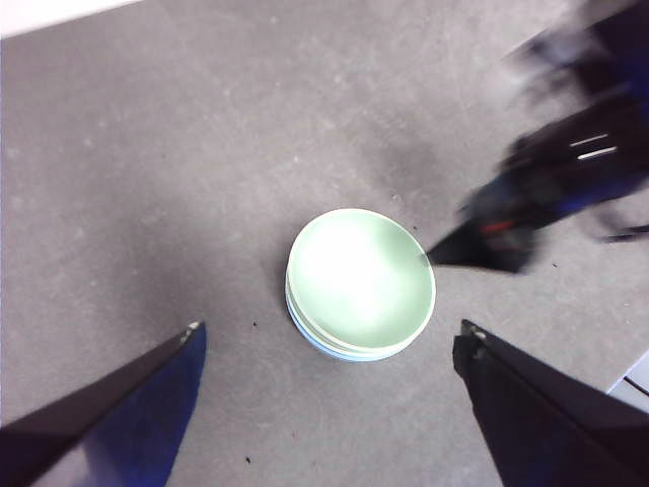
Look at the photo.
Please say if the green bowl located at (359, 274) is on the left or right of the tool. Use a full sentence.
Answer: Measured against the claw, the green bowl located at (359, 274) lies right.
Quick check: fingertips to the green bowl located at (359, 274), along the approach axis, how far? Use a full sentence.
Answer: The fingertips would draw level with the green bowl located at (359, 274) after a forward move of 33.9 cm.
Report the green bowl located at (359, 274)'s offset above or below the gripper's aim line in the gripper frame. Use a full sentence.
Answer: The up/down move of the end effector in its own frame that lines it up with the green bowl located at (359, 274) is 13.3 cm down.
